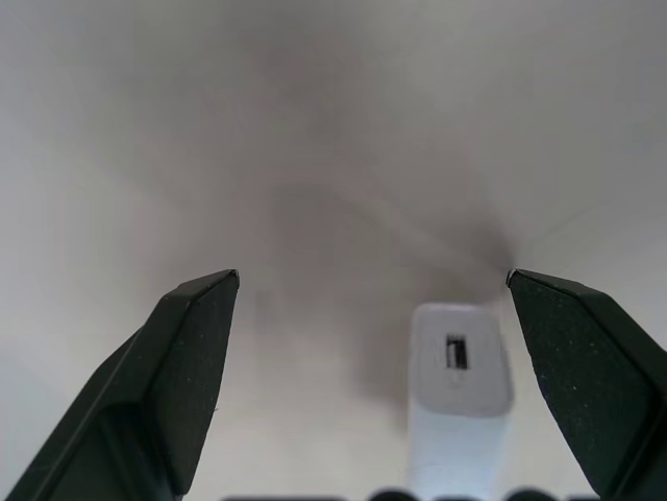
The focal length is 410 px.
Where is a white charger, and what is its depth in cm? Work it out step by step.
Position in the image: (459, 365)
Edge pixels: (410, 401), (512, 403)
Span in the image = sqrt((512 - 410)^2 + (403 - 401)^2) = 102 px
Physical span ≈ 2.2 cm
Distance = focal length * physical span / span in the image = 410 * 2.2 / 102 = 8.8 cm
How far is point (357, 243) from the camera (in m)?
0.106
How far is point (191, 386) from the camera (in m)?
0.072
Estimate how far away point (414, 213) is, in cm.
10.0
